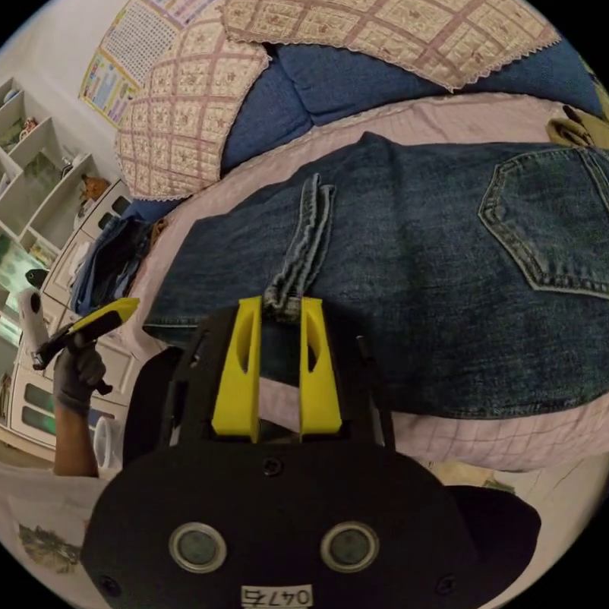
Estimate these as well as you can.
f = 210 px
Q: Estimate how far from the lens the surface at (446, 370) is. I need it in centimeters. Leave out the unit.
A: 17.3
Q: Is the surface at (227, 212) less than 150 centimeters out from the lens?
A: Yes
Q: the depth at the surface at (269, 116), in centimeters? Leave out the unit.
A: 65.3
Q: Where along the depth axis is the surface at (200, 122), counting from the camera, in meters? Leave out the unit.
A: 0.672
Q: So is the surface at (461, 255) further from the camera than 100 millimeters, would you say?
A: Yes
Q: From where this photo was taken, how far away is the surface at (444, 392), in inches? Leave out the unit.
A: 6.6
